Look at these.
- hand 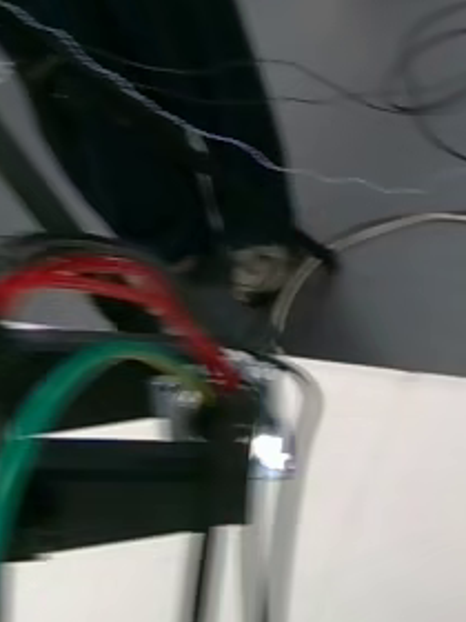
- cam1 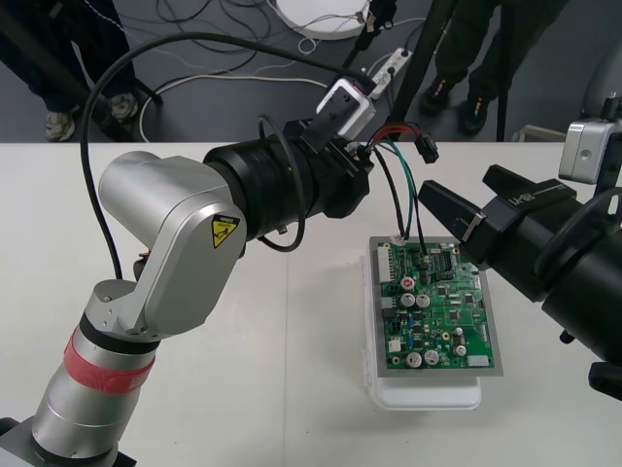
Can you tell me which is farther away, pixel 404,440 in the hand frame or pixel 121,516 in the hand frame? Pixel 404,440 in the hand frame
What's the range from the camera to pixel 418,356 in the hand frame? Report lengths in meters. Roughly 1.56 m
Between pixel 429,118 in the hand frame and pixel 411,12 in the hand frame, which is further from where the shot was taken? Pixel 411,12 in the hand frame
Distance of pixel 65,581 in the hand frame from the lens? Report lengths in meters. Roughly 0.57 m
